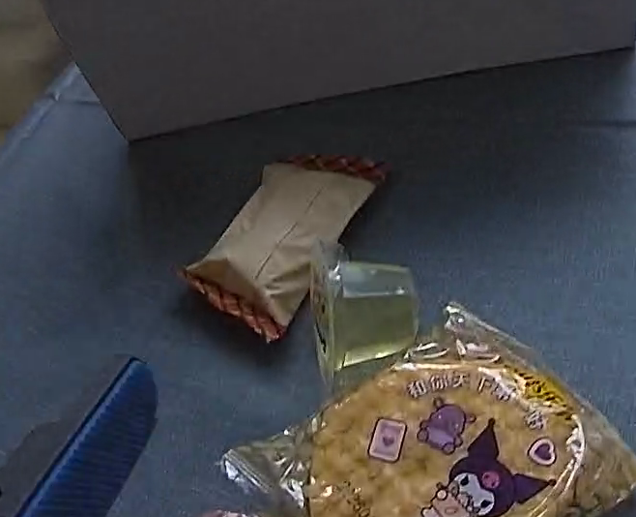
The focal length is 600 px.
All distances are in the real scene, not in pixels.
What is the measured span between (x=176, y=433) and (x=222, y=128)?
0.165 meters

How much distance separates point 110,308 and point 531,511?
0.640ft

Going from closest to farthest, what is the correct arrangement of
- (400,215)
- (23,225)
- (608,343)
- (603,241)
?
(608,343), (603,241), (400,215), (23,225)

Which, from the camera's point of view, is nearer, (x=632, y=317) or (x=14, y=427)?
(x=632, y=317)

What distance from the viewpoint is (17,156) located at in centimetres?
37.0

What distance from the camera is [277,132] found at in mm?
293

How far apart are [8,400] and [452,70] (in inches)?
10.48

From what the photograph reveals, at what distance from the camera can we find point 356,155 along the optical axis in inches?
10.42

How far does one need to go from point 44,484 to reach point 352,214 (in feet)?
0.551

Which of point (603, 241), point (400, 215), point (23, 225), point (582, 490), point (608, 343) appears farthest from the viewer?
point (23, 225)

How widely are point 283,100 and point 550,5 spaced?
14.1 cm

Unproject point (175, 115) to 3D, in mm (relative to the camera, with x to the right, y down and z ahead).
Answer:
(-79, -76, 312)

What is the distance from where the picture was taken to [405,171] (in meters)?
0.250

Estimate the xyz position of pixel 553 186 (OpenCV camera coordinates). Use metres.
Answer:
(0.092, -0.027, 0.219)

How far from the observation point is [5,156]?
0.377 meters

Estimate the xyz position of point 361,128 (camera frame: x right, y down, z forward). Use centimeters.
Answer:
(2.0, -6.1, 27.4)

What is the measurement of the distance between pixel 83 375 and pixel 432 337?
15.1 centimetres

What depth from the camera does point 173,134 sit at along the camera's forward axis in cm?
32.2

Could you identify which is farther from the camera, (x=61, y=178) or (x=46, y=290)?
(x=61, y=178)

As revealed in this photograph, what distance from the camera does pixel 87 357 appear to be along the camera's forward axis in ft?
0.810

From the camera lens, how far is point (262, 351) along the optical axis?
221mm

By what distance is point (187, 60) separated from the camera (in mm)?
280
